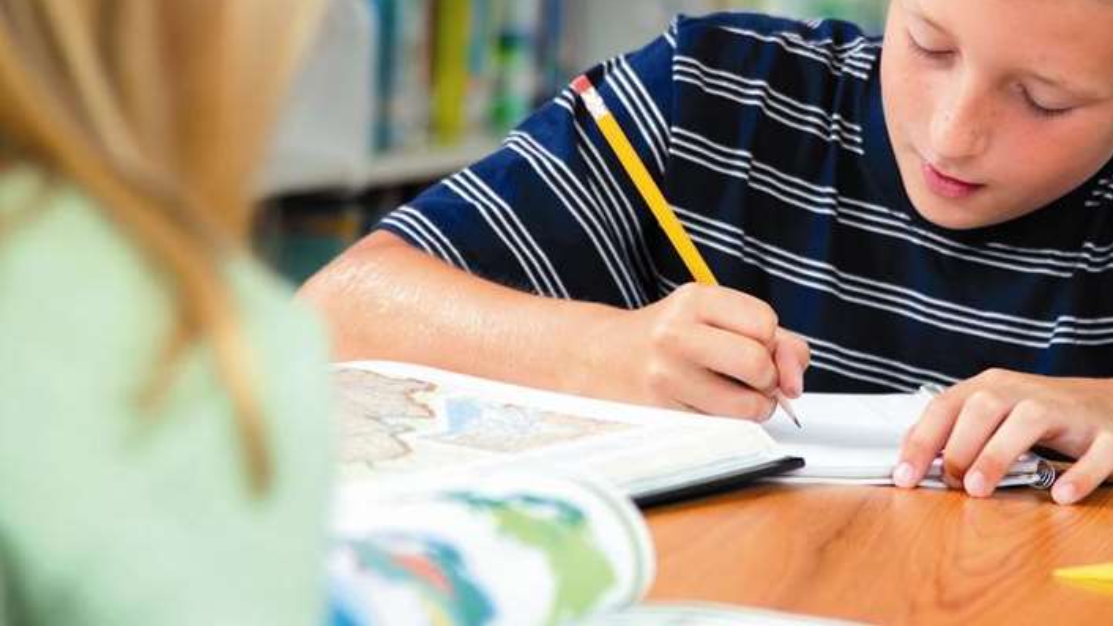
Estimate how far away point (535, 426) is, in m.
1.473
